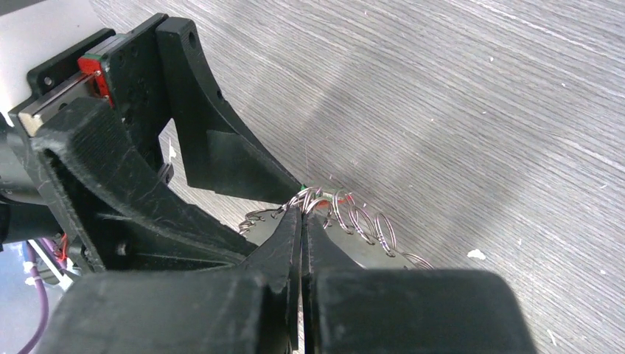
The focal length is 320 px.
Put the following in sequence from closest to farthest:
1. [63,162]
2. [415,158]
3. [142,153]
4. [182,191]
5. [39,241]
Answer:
[63,162], [142,153], [415,158], [182,191], [39,241]

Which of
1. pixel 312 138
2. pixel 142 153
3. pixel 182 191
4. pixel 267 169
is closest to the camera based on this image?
pixel 142 153

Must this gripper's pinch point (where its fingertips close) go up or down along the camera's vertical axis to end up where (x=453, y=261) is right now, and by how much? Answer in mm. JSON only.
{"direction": "down", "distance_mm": 38}

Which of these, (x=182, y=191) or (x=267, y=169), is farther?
(x=182, y=191)

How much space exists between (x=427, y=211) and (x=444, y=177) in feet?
0.087

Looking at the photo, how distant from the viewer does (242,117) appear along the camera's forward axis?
0.929 feet

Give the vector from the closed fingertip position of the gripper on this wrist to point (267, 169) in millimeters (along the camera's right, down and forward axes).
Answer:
(-21, -24, 35)

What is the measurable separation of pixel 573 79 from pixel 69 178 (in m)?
0.262

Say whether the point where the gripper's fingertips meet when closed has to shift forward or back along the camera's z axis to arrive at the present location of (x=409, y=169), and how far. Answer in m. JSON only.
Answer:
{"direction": "forward", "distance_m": 0.081}

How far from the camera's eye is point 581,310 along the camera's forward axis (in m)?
0.194

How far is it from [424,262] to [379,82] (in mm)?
136

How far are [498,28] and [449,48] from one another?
0.031 metres

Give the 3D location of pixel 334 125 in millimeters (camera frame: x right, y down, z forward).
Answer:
(20, -44, 252)

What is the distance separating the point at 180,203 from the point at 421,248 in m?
0.172

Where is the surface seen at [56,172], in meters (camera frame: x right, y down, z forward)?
(-0.072, -0.002, 0.090)

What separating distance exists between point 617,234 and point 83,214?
270 millimetres

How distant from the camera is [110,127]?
9.9 cm

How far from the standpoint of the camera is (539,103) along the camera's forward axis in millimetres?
200

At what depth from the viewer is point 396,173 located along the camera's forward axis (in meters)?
0.234

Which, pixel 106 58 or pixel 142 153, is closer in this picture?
pixel 106 58

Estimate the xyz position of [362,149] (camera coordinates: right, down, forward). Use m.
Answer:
(0.041, -0.024, 0.244)

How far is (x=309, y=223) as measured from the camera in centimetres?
12.3

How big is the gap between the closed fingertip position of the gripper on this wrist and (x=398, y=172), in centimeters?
11.1

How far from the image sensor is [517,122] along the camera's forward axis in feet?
0.673

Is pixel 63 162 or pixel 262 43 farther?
pixel 262 43

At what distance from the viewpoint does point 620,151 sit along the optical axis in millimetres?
186

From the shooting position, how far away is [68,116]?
0.089 m
